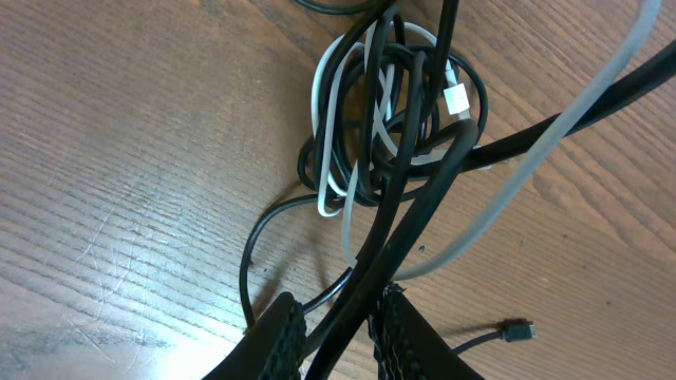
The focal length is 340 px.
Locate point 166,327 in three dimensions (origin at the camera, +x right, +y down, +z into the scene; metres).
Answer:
(-0.102, 0.081, 0.199)

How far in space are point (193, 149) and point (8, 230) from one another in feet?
0.332

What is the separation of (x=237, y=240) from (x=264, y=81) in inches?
3.68

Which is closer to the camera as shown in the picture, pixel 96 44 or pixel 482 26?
pixel 96 44

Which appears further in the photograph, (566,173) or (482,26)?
(566,173)

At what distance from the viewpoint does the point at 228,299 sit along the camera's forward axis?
206mm

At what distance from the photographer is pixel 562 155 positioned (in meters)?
0.249

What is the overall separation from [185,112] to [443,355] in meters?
0.179

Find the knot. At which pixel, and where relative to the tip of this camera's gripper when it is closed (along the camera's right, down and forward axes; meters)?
(391,117), offset (0.029, -0.074, 0.097)

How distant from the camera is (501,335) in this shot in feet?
0.830

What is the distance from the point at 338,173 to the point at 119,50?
132 millimetres

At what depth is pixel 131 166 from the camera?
7.30 inches

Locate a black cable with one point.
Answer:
[417, 226]

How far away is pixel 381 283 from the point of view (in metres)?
0.088

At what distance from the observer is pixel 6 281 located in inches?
7.03

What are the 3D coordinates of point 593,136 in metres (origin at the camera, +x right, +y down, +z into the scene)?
(0.188, -0.040, 0.253)

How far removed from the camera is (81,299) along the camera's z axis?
0.615 feet

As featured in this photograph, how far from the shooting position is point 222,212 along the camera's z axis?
0.199 meters

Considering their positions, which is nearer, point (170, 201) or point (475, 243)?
point (170, 201)
